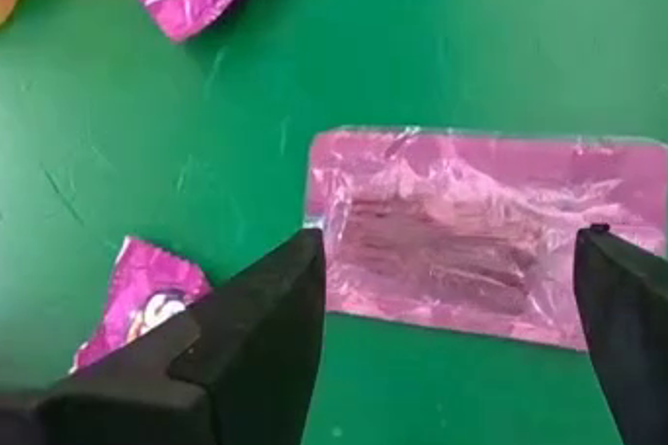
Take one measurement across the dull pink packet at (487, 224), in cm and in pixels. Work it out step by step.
Actual size ≈ 6.1 cm
Edges: (481, 335), (492, 136)
Size in the image = √((492 - 481)² + (335 - 136)²) = 199 px
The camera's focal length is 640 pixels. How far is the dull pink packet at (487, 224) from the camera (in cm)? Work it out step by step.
Depth = focal length × actual size / size in the image = 640 × 6.1 / 199 = 19.6 cm
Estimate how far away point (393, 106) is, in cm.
21.6
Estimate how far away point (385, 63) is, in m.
0.220
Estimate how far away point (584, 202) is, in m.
0.190
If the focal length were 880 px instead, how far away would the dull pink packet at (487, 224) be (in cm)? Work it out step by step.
Depth = focal length × actual size / size in the image = 880 × 6.1 / 199 = 27.0 cm
